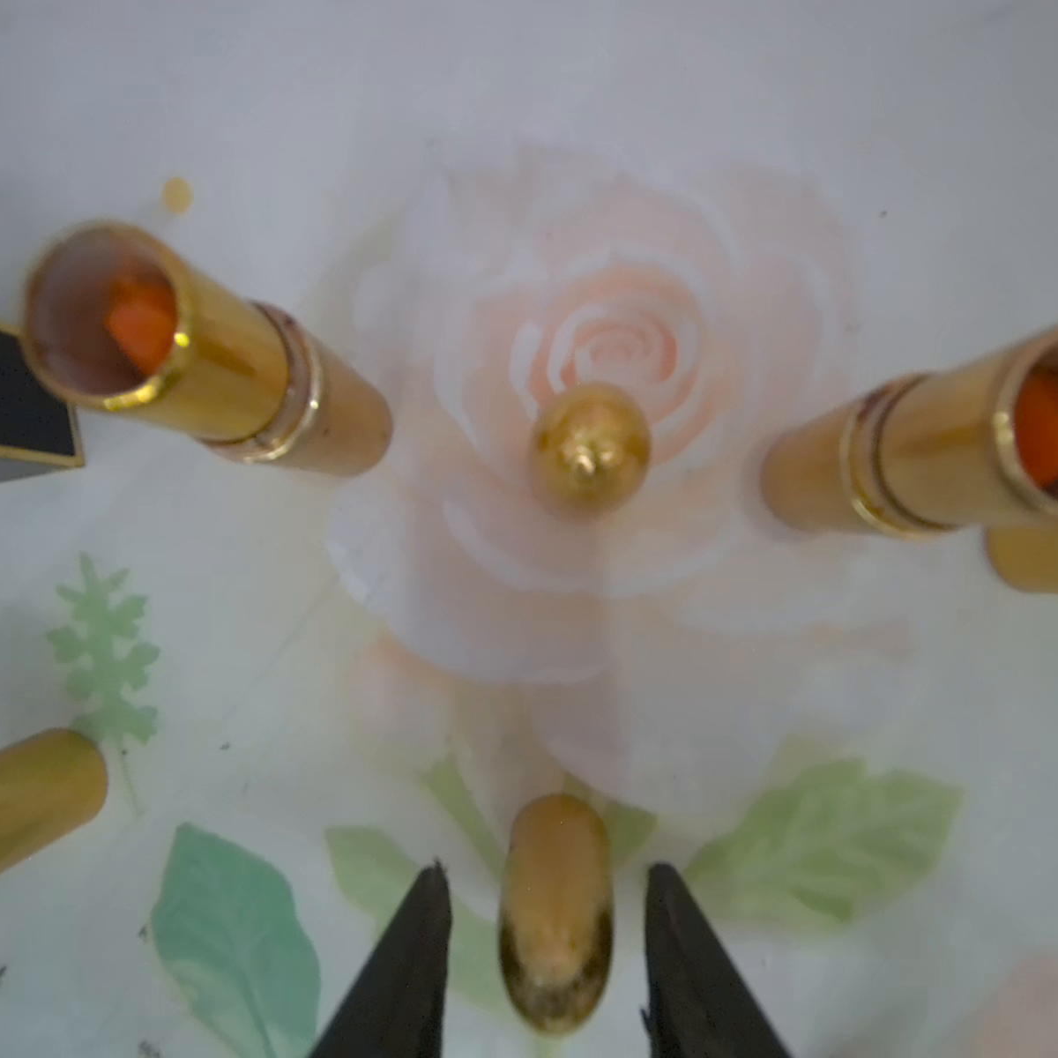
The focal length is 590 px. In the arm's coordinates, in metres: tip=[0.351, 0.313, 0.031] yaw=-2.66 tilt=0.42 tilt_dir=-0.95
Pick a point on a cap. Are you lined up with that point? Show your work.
Cap: pixel (555, 912)
Going straight down, the gripper lands at: (549, 891)
Gap right in the image ≈ 0.001 m
Gap up in the image ≈ 0.003 m
Image right, in the arm's axes = (cos(yaw), sin(yaw)) = (cos(-2.66), sin(-2.66)) = (-0.886, -0.463)
Image up, in the arm's axes = (-sin(yaw), cos(yaw)) = (0.463, -0.886)
Move = gap right × image right + gap up × image up = 0.001 × (-0.886, -0.463) + 0.003 × (0.463, -0.886) = (0.001, -0.003) m
Goal = tip + move = (0.351, 0.313) + (0.001, -0.003) = (0.352, 0.310) m
Length of the move = √(0.001² + (-0.003)²) = 0.003 m
Lined up (within 0.02 m)? 0.003 < 0.02, so yes
